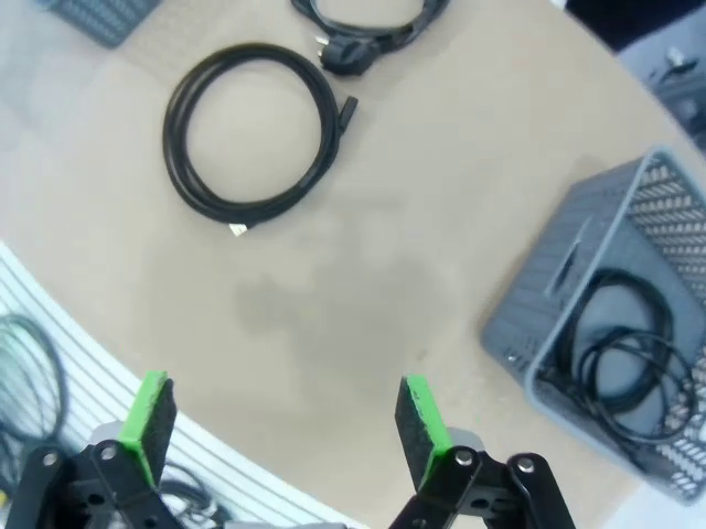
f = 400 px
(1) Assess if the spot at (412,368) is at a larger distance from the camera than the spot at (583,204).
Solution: yes
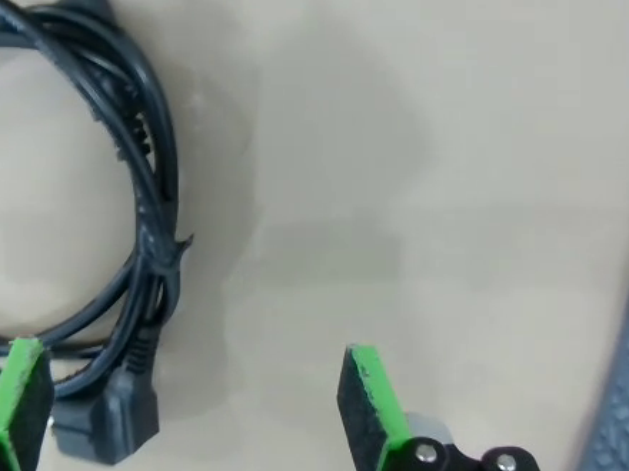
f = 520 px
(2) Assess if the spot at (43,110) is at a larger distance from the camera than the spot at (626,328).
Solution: no
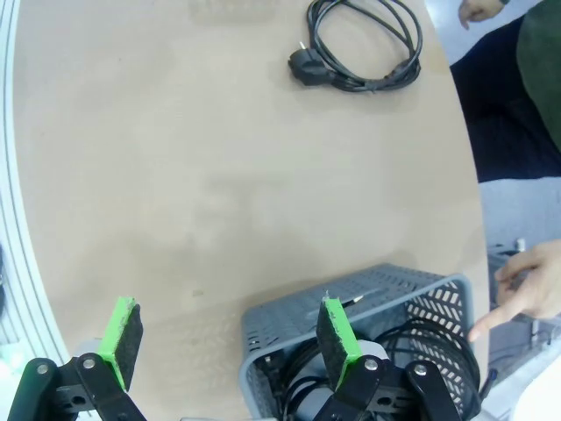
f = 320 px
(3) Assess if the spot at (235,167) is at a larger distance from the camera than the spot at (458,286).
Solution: yes
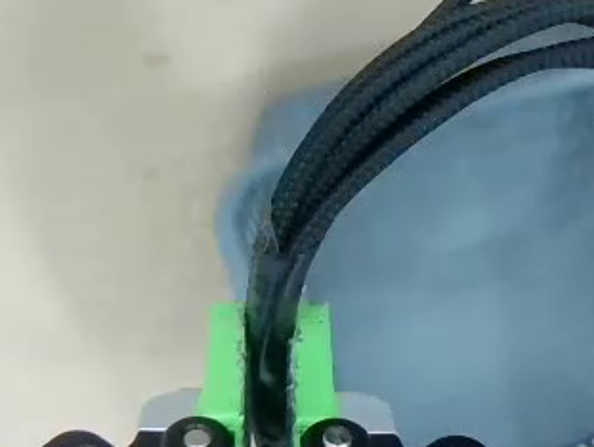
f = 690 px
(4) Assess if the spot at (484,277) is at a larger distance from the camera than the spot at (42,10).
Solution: yes
